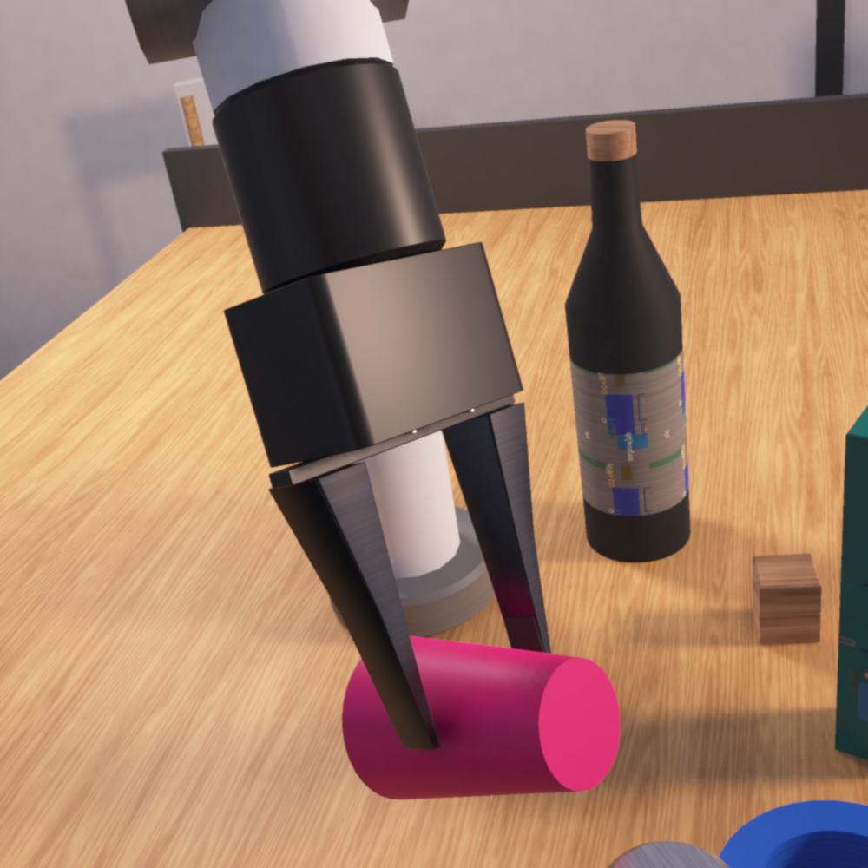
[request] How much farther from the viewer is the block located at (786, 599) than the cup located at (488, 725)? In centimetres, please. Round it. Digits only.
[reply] 27
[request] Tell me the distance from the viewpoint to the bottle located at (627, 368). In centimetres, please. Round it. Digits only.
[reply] 74
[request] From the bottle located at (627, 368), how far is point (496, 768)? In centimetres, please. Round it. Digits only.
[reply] 37
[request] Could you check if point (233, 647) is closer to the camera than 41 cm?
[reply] No.
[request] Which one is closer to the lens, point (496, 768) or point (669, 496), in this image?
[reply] point (496, 768)
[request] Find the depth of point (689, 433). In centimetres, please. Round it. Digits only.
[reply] 96
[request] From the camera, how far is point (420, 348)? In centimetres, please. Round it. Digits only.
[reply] 43
